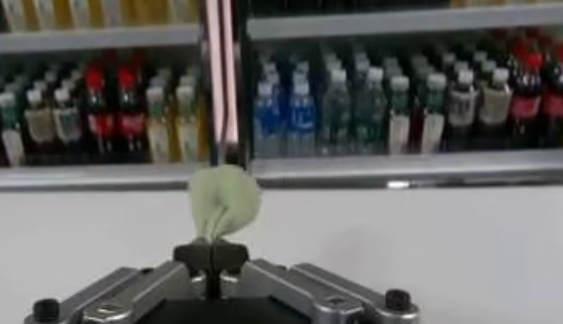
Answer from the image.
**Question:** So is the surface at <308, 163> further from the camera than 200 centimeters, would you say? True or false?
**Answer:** false

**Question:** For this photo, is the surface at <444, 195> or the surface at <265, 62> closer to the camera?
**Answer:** the surface at <444, 195>

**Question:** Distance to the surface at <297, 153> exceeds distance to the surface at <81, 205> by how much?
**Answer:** 90 centimeters

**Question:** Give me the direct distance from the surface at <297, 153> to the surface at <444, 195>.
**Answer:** 89 centimeters

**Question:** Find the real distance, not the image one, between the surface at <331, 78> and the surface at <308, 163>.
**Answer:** 20 centimeters

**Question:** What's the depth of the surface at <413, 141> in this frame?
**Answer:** 128 centimeters

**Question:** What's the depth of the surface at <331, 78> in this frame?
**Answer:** 121 centimeters

